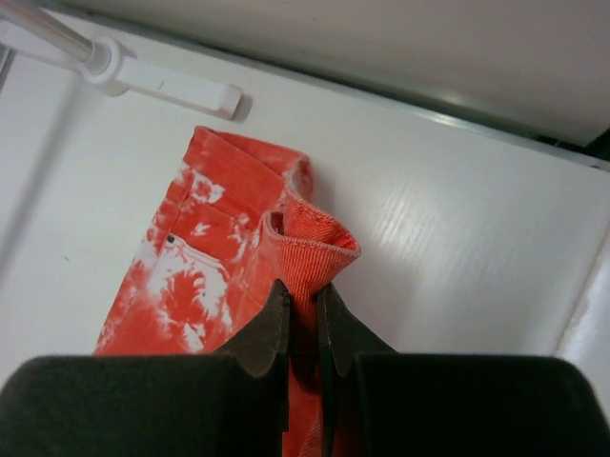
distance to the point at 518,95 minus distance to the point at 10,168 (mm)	-185
